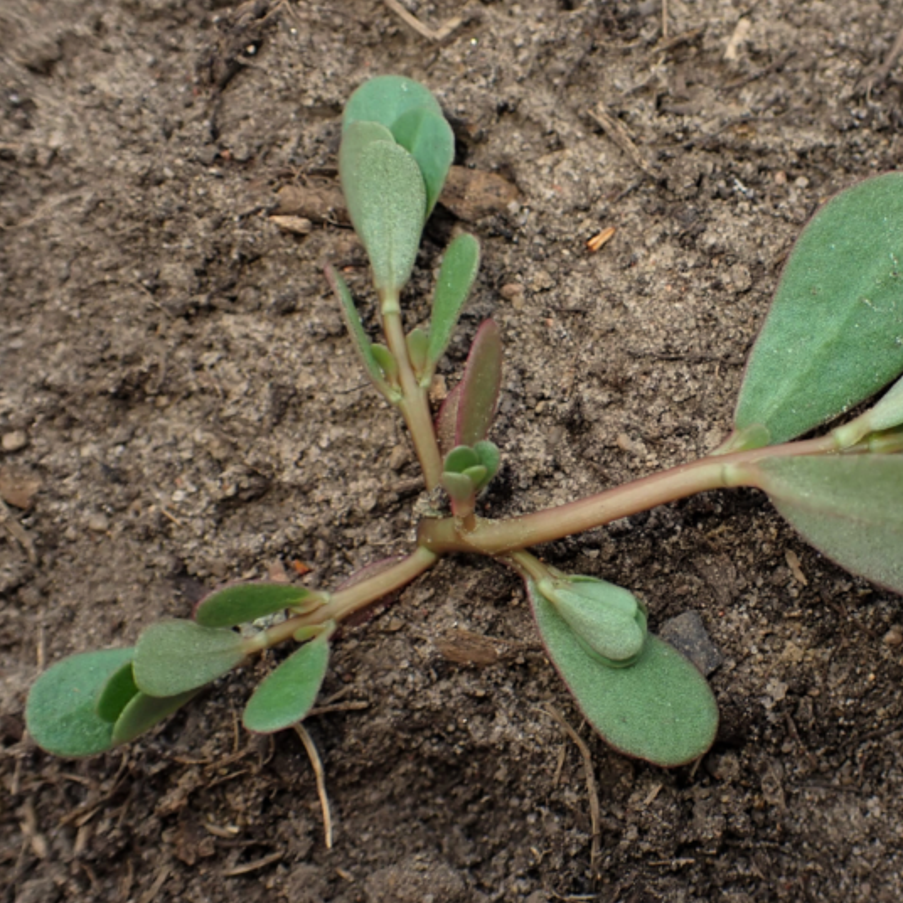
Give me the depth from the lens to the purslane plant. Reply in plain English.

The purslane plant sits about 83 mm away.

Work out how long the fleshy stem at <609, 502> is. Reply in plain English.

That's around 35 mm.

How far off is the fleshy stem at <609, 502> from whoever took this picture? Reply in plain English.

Depth: 94 mm.

